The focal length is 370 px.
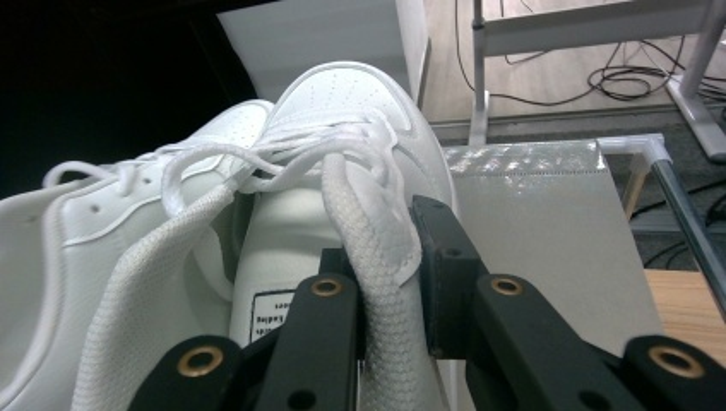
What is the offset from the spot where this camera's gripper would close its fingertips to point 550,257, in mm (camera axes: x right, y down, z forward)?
(94, 22, 89)

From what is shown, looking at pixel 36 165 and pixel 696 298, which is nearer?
pixel 696 298

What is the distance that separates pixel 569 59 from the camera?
6.073ft

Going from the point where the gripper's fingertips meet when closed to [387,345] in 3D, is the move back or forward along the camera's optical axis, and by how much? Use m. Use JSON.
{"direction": "back", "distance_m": 0.037}

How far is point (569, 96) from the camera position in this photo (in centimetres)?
166.7

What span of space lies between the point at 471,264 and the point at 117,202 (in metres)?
0.16

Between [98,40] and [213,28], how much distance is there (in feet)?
1.58

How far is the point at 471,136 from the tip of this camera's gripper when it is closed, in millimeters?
1564

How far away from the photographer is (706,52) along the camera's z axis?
1.28 m

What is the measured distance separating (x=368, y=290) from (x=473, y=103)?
6.127 feet

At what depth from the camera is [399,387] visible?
0.07m

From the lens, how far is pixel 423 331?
3.11 inches

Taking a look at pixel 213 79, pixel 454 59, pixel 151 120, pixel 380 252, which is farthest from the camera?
pixel 454 59

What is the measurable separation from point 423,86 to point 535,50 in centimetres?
60.2

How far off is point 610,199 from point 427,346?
7.53 inches

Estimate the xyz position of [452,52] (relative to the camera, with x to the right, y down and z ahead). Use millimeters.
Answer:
(534, -899, 2184)

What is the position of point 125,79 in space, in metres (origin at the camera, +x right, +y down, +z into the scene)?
(-0.727, -0.385, 1.136)

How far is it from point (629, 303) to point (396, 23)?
149.2 centimetres

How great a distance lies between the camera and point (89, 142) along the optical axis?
1.07 m

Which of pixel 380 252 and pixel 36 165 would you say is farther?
pixel 36 165

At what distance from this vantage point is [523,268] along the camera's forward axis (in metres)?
0.20

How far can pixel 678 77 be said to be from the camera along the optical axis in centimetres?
144.5

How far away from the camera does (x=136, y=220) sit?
6.51 inches

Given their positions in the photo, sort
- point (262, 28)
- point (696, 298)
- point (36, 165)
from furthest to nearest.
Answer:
point (262, 28) → point (36, 165) → point (696, 298)

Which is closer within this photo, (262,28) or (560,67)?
(262,28)

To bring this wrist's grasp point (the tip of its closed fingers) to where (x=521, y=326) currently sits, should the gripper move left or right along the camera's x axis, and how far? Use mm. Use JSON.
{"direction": "right", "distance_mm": 17}

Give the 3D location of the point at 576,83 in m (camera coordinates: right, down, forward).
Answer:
(0.995, -0.567, 1.720)
